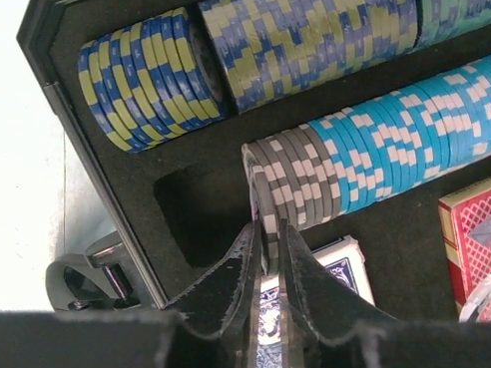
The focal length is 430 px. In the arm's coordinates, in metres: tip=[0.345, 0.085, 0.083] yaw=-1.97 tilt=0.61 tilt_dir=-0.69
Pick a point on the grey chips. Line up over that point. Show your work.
Grey chips: pixel (296, 178)
Going straight down, the gripper lands at: (252, 195)
Error right in the picture ≈ 0.011 m
Error up in the picture ≈ 0.018 m
Picture right, in the arm's axes = (cos(yaw), sin(yaw)) = (cos(-1.97), sin(-1.97)) = (-0.389, -0.921)
Picture up, in the arm's axes = (-sin(yaw), cos(yaw)) = (0.921, -0.389)
Move = error right × picture right + error up × picture up = 0.011 × (-0.389, -0.921) + 0.018 × (0.921, -0.389) = (0.012, -0.017) m
Target = tip + move = (0.345, 0.085) + (0.012, -0.017) = (0.357, 0.068) m
Length of the move = √(0.012² + (-0.017)²) = 0.021 m
Already lined up (within 0.02 m)? 0.021 ≥ 0.02, so no
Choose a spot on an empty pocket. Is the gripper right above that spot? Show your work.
Empty pocket: pixel (192, 213)
Going straight down, the gripper lands at: (252, 195)
Error right in the picture ≈ -0.026 m
Error up in the picture ≈ -0.002 m
Picture right, in the arm's axes = (cos(yaw), sin(yaw)) = (cos(-1.97), sin(-1.97)) = (-0.389, -0.921)
Picture up, in the arm's axes = (-sin(yaw), cos(yaw)) = (0.921, -0.389)
Move = error right × picture right + error up × picture up = -0.026 × (-0.389, -0.921) + (-0.002) × (0.921, -0.389) = (0.008, 0.025) m
Target = tip + move = (0.345, 0.085) + (0.008, 0.025) = (0.353, 0.110) m
Length of the move = √(0.008² + 0.025²) = 0.026 m
Lined up (within 0.02 m)? 0.026 ≥ 0.02, so no
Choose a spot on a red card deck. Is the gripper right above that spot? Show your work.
Red card deck: pixel (470, 233)
Going straight down, the gripper lands at: (252, 195)
Error right in the picture ≈ 0.090 m
Error up in the picture ≈ -0.015 m
Picture right, in the arm's axes = (cos(yaw), sin(yaw)) = (cos(-1.97), sin(-1.97)) = (-0.389, -0.921)
Picture up, in the arm's axes = (-sin(yaw), cos(yaw)) = (0.921, -0.389)
Move = error right × picture right + error up × picture up = 0.090 × (-0.389, -0.921) + (-0.015) × (0.921, -0.389) = (-0.049, -0.077) m
Target = tip + move = (0.345, 0.085) + (-0.049, -0.077) = (0.296, 0.008) m
Length of the move = √((-0.049)² + (-0.077)²) = 0.091 m
Lined up (within 0.02 m)? 0.091 ≥ 0.02, so no
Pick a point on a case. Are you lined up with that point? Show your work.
Case: pixel (86, 135)
Going straight down, the gripper lands at: (252, 195)
Error right in the picture ≈ -0.061 m
Error up in the picture ≈ 0.033 m
Picture right, in the arm's axes = (cos(yaw), sin(yaw)) = (cos(-1.97), sin(-1.97)) = (-0.389, -0.921)
Picture up, in the arm's axes = (-sin(yaw), cos(yaw)) = (0.921, -0.389)
Move = error right × picture right + error up × picture up = -0.061 × (-0.389, -0.921) + 0.033 × (0.921, -0.389) = (0.054, 0.043) m
Target = tip + move = (0.345, 0.085) + (0.054, 0.043) = (0.399, 0.128) m
Length of the move = √(0.054² + 0.043²) = 0.069 m
Lined up (within 0.02 m)? 0.069 ≥ 0.02, so no
